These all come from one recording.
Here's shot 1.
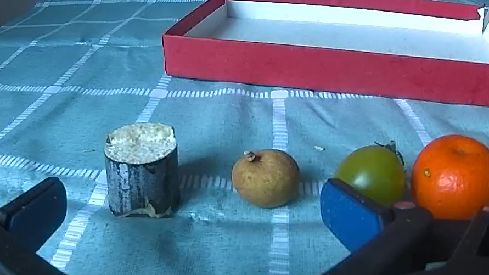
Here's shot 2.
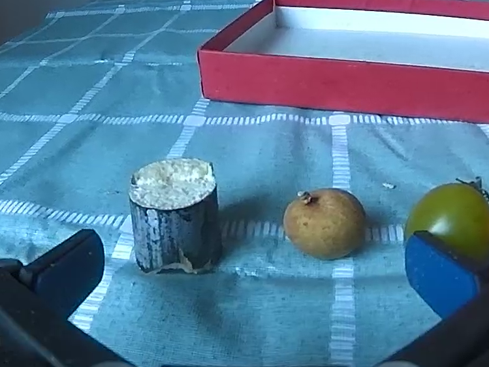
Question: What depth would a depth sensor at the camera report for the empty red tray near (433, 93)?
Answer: Roughly 0.269 meters

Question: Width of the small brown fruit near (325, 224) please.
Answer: Roughly 0.031 meters

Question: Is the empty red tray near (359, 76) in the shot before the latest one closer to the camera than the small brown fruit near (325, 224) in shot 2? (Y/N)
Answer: N

